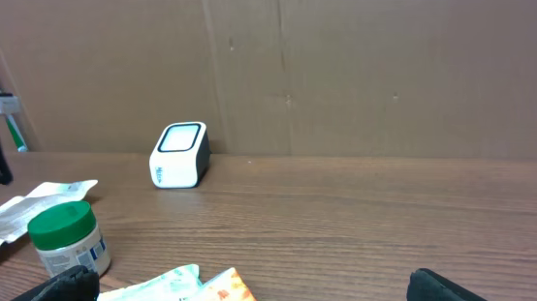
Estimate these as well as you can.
**Question:** Which direction and how far sideways to align the fingertips with the jar at (62, 228)?
**Answer:** 214 millimeters left.

**Question:** Estimate the distance from the camera to the jar at (62, 228).
**Answer:** Around 337 millimeters.

